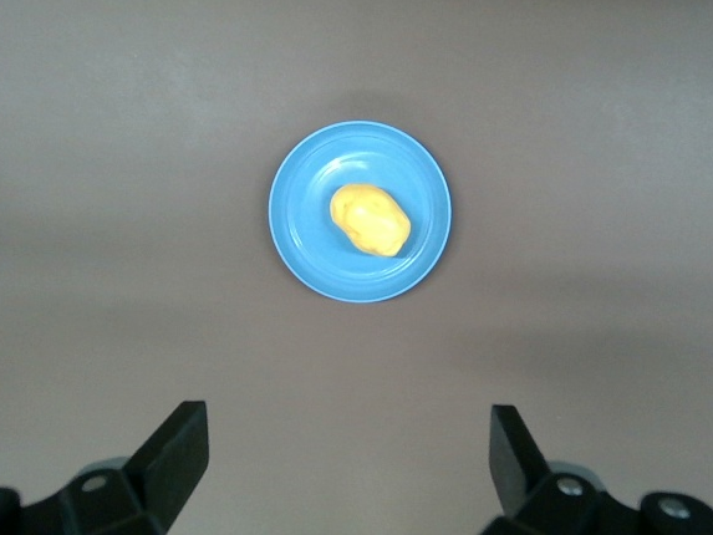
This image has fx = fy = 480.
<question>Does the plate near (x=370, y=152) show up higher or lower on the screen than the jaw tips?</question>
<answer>Higher</answer>
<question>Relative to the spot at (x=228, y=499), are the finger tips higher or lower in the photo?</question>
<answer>Higher</answer>
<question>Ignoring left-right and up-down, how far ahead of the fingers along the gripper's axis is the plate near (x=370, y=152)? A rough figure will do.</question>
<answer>Around 379mm</answer>
